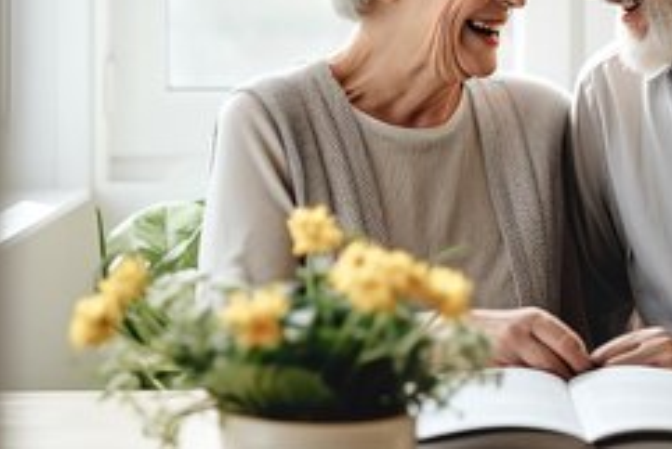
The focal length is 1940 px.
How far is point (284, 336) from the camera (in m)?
1.205
